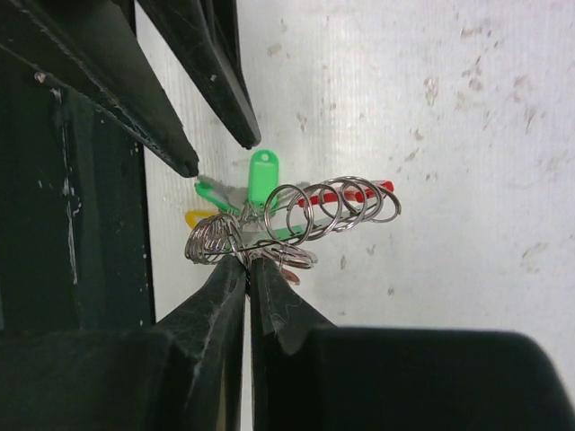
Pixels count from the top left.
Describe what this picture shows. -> A close-up view shows dark gripper parts around a bunch of looped metal wire with green, red and yellow pieces, over a scuffed white surface.
How far back from the lens is the surface at (x=513, y=260) in mm? -> It's about 317 millimeters away.
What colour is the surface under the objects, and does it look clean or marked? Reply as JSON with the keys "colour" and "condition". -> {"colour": "white", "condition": "marked"}
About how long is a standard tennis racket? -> A standard adult tennis racket is about 69 centimetres (27 inches) long.
Please give distance of the green key seen at (x=261, y=176) from the surface at (x=461, y=312). I need it in mm. -> ~192 millimeters
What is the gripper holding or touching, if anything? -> The gripper's dark jaws appear to be touching or holding a tangle of metal wire rings with colourful plastic pieces among them.
Taking depth into account, what's the distance between the surface at (x=464, y=240) and the surface at (x=288, y=180) in mm? -> Around 144 millimeters, point to point.
